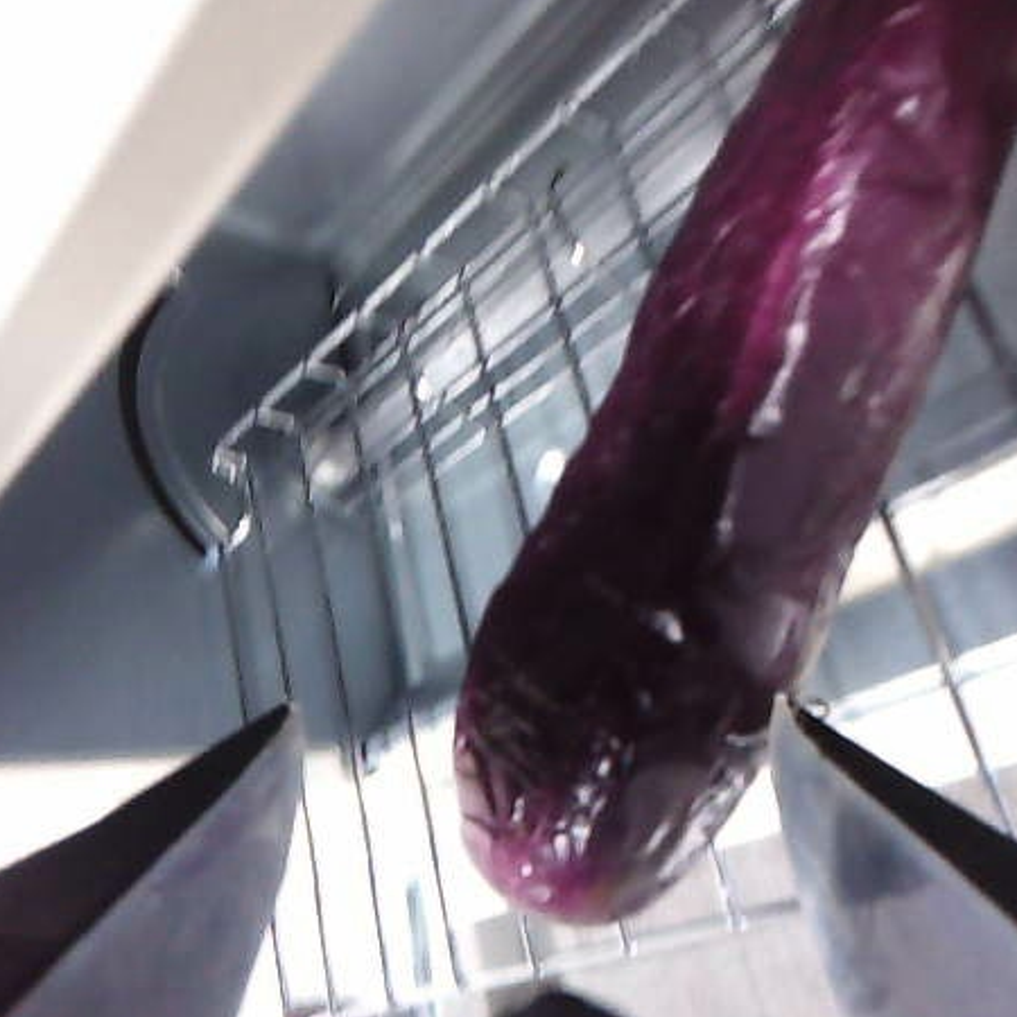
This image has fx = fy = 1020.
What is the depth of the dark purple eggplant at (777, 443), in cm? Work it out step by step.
Actual span: about 4.0 cm
Edge pixels: (619, 367), (880, 492)
Span in pixels = sqrt((880 - 619)^2 + (492 - 367)^2) = 289 px
Depth = focal length * actual span / span in pixels = 1020 * 4.0 / 289 = 14.1 cm
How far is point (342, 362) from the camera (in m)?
0.33
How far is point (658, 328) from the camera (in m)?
0.14
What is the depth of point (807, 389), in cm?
13.1
